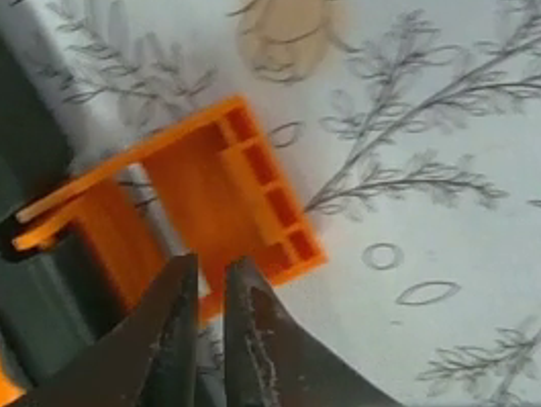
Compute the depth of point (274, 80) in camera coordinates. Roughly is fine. 150mm
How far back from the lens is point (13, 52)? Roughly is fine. 159mm
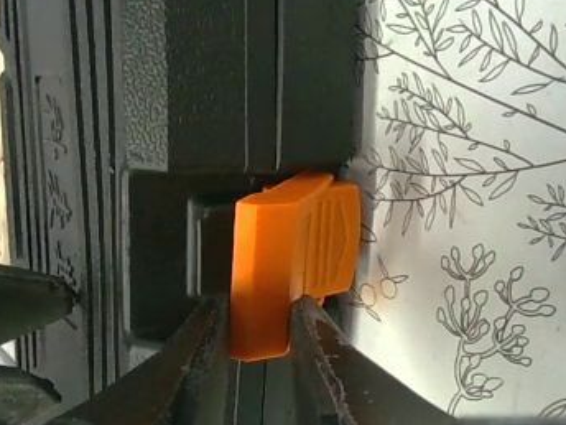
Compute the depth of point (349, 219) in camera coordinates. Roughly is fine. 168mm
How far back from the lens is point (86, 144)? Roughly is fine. 166mm
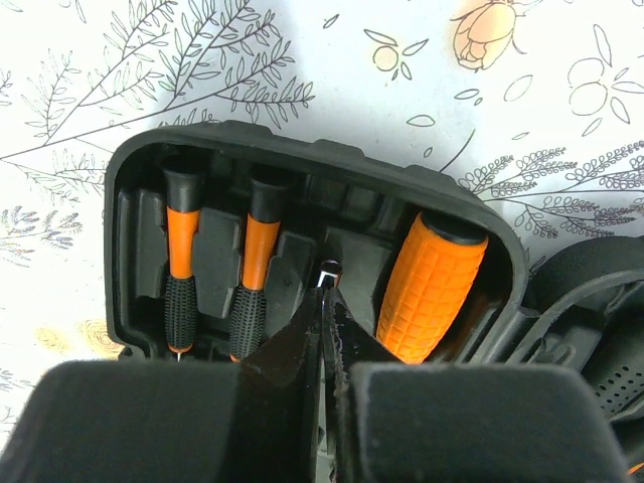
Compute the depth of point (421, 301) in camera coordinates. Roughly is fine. 129mm
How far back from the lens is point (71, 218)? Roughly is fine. 181mm
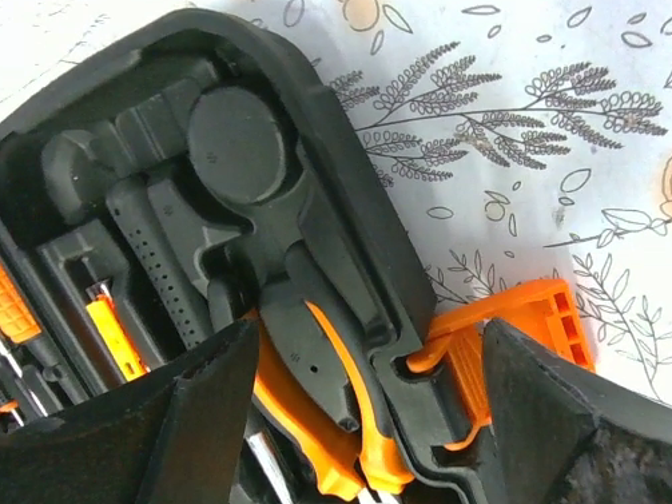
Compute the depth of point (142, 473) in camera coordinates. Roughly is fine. 77mm
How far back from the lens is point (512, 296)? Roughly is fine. 147mm
